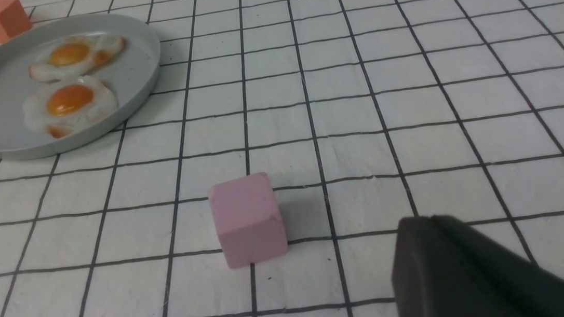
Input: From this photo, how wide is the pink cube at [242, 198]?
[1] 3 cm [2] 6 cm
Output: 1
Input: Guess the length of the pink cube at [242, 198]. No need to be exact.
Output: 5 cm
